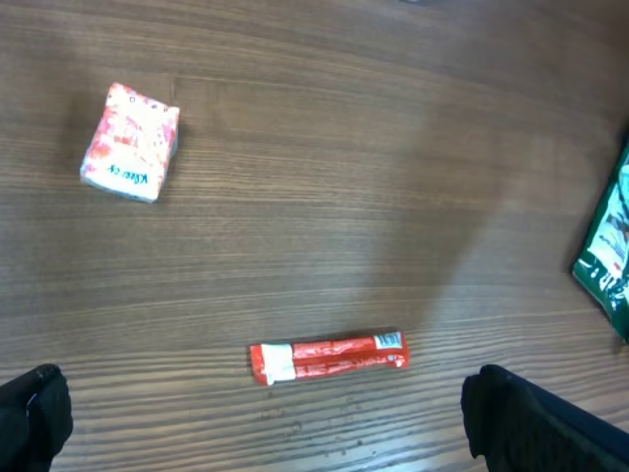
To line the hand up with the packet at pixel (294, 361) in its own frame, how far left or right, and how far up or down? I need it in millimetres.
right 18, down 176
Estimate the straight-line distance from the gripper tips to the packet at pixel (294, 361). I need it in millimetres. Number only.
268
